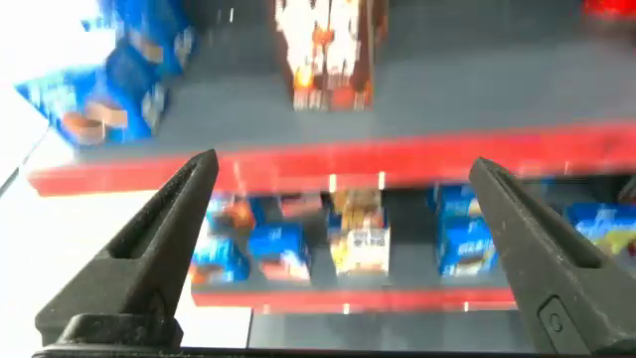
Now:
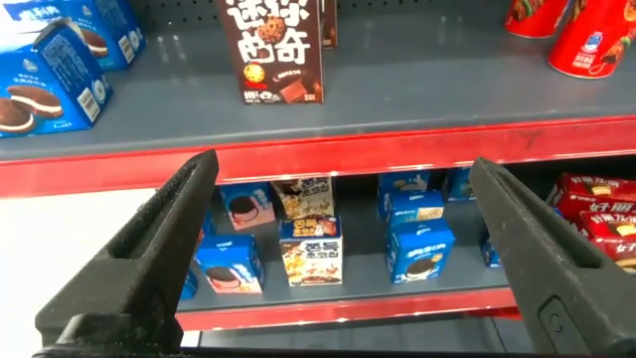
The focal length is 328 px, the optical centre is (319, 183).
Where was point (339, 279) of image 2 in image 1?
[385, 269]
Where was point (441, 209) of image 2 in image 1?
hidden
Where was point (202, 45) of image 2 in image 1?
[250, 42]
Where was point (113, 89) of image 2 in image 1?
[171, 94]
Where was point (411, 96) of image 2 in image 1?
[468, 97]
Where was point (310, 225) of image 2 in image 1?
[357, 216]
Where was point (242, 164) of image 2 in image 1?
[292, 172]
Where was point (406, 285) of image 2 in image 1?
[456, 277]
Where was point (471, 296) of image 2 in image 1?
hidden
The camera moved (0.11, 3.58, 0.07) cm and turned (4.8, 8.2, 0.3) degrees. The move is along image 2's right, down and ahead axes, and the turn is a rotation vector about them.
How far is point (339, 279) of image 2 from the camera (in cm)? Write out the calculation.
Same point in image 1: (385, 269)
Lens distortion: small
With the camera's turn undone = (385, 269) rotated by (-4.8, -8.2, -0.3) degrees = (339, 297)
Shift in y = 297 - 279 = 18 px
Pixels from centre = 297 - 183 = 114 px
Depth = (focal length * move down - pixels from centre * move ahead) / shift = (328 * 3.58 - 114 * 0.07) / 18 = (1174.24 - 7.98) / 18 = 1166.26 / 18 = 64.8 cm
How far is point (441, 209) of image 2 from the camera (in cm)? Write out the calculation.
Same point in image 1: hidden, so can't triangulate
Estimated depth ~ 61.1 cm
